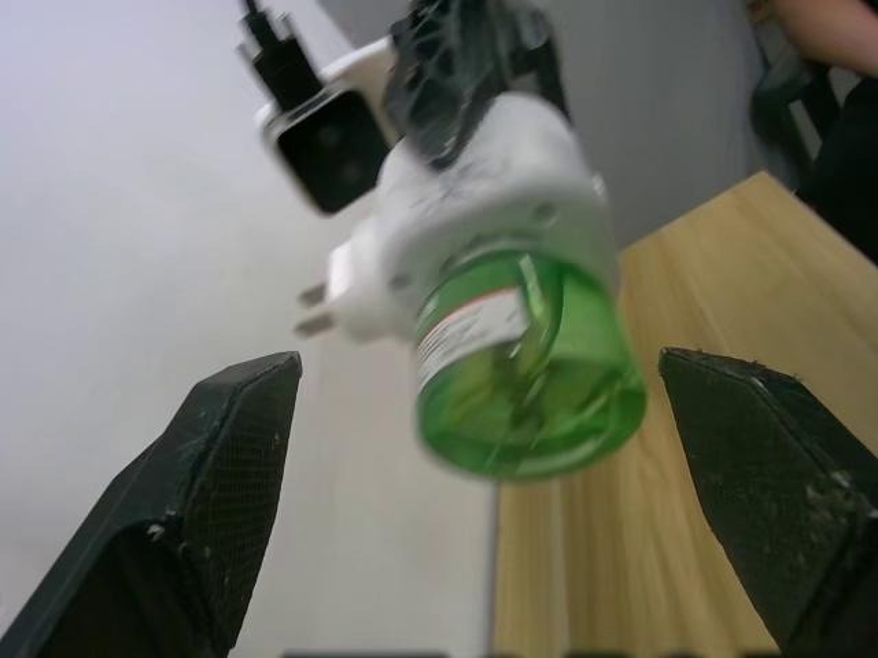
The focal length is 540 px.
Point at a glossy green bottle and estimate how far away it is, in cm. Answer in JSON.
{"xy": [538, 352], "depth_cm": 9.2}
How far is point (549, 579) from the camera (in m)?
0.331
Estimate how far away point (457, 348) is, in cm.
9.4
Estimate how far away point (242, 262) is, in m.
0.320
